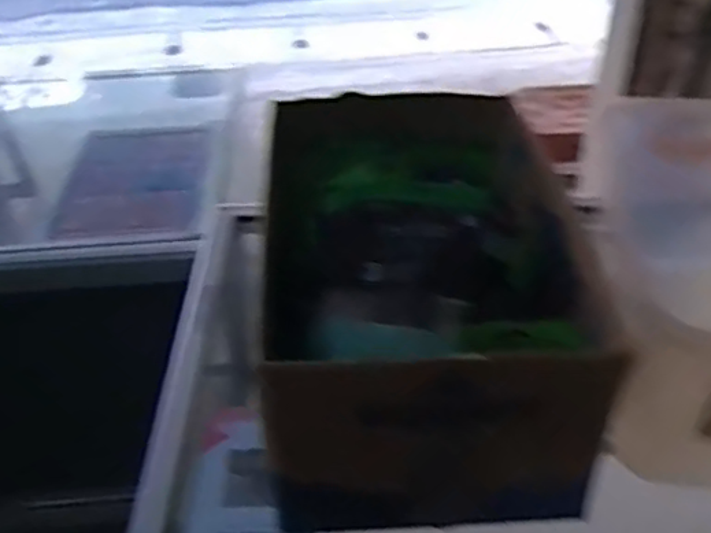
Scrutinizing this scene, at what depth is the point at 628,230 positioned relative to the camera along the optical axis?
2.605 ft

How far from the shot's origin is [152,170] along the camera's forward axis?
1.068 meters

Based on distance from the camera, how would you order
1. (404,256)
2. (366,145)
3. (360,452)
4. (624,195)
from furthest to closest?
(624,195) > (366,145) > (404,256) > (360,452)

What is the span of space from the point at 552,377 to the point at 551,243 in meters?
0.147

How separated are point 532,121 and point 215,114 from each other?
31.97 inches

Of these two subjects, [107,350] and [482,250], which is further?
[107,350]

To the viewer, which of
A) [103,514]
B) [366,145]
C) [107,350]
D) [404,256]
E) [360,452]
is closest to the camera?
[360,452]

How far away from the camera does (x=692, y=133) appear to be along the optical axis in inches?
29.15

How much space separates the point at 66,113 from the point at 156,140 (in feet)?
5.185

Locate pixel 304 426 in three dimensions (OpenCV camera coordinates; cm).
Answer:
(-3.3, 10.6, 50.8)

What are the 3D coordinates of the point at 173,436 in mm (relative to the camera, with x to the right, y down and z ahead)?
(-158, 148, 670)

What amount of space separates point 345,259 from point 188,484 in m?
0.226

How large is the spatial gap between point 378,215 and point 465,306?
109 mm

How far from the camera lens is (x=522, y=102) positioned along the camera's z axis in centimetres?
189.4

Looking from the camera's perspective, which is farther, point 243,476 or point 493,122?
point 493,122

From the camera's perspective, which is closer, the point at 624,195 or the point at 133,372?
the point at 624,195

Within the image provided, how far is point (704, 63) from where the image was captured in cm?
146.3

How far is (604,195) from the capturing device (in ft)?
2.544

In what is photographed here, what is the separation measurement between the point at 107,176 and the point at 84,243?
13.3 cm

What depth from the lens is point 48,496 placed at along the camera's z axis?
1238 mm

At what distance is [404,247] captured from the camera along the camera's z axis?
600mm

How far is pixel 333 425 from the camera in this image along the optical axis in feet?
1.670

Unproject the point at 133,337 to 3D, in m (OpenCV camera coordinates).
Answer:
(-0.305, 0.098, 1.063)
